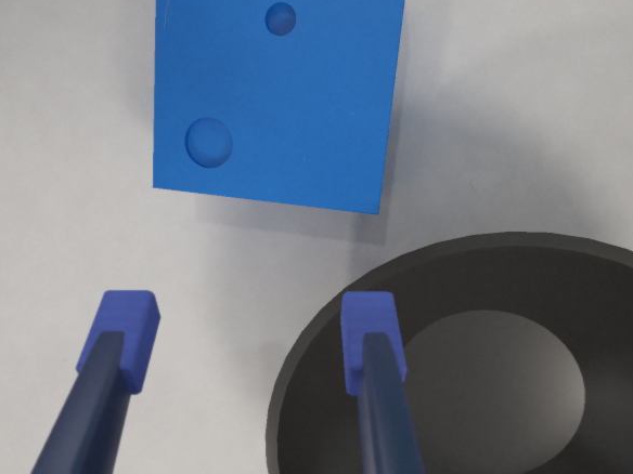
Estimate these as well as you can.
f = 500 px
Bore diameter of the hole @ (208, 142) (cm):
1.9
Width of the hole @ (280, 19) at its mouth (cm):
1.1
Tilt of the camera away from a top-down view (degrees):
17
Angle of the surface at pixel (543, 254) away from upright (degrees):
33
